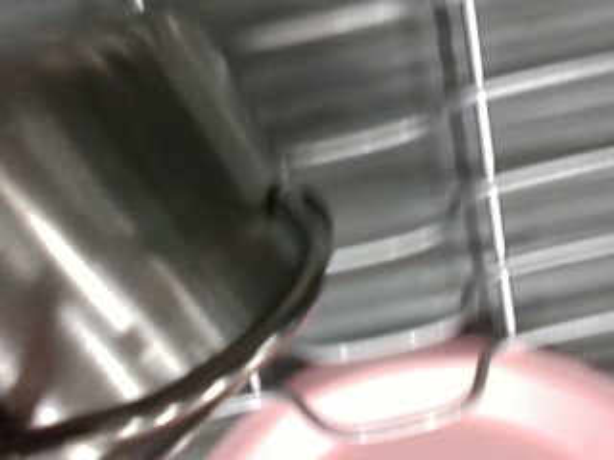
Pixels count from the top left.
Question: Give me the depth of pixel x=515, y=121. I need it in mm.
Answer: 196 mm

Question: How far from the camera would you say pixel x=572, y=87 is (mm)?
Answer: 193 mm

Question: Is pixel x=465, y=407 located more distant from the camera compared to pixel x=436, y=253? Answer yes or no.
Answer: no

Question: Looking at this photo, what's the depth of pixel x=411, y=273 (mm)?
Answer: 213 mm

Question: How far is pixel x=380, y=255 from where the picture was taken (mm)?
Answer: 209 mm

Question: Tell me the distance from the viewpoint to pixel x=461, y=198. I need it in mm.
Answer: 205 mm

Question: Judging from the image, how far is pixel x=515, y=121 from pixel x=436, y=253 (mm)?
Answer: 52 mm

